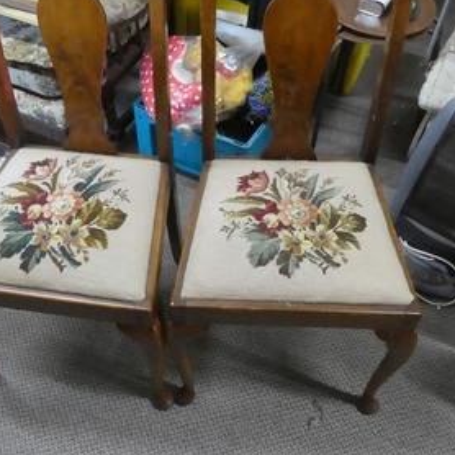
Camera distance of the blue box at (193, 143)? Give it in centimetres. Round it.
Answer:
~198 centimeters
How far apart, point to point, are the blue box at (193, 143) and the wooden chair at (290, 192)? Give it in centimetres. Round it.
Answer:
~59 centimeters
